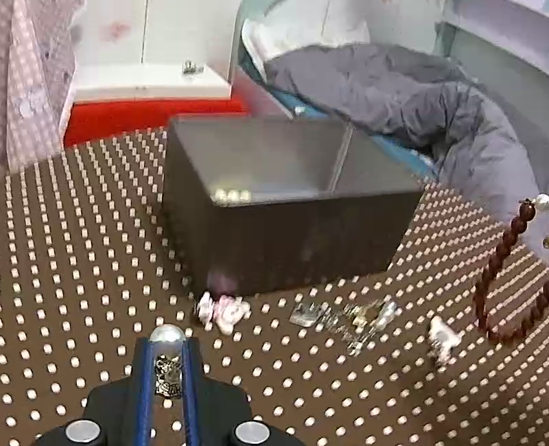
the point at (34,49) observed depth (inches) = 28.0
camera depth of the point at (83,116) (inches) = 48.8
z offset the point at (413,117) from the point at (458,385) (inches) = 38.7
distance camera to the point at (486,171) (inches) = 34.6
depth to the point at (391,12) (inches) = 72.3
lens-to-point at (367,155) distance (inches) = 10.8
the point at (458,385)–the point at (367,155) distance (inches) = 6.0
